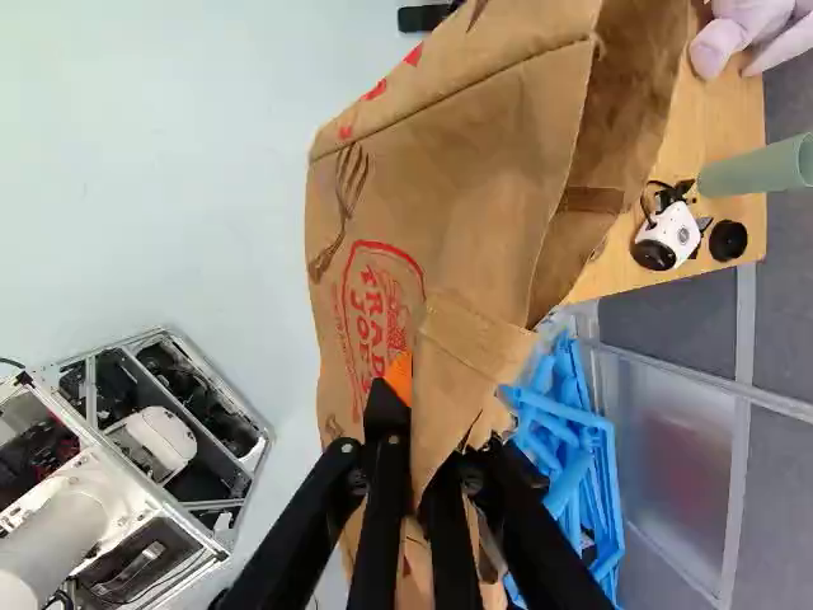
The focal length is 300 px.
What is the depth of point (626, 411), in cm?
130.2
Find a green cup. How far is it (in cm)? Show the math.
Pixel: (755, 170)
Opposite edges: (753, 151), (759, 192)
Apparent size = √((759 − 753)² + (192 − 151)²) = 41 px
Physical size ≈ 7.5 cm
Distance from the camera = focal length × physical size ÷ apparent size = 300 × 7.5 ÷ 41 = 54.9 cm
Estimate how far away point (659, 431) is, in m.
1.16
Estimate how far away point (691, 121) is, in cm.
59.6
